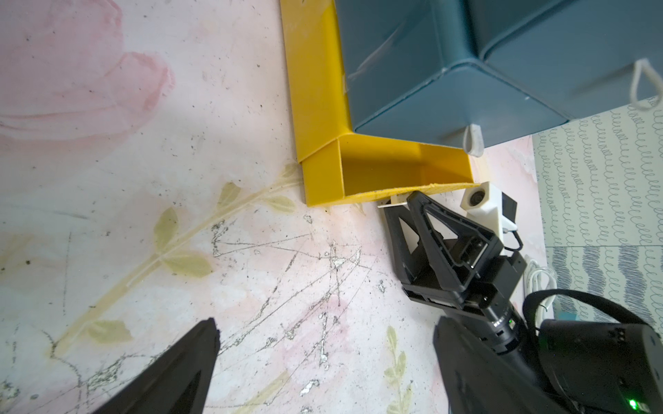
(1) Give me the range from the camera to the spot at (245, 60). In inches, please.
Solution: 8.0 inches.
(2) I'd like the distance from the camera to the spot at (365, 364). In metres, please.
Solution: It's 0.227 metres away.
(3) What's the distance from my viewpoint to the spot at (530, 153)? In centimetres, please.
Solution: Maybe 62.4 centimetres.
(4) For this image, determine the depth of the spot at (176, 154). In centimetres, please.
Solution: About 16.3 centimetres from the camera.
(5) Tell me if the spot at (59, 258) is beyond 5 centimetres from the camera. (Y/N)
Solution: Y
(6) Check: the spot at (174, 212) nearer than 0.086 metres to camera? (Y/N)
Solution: N
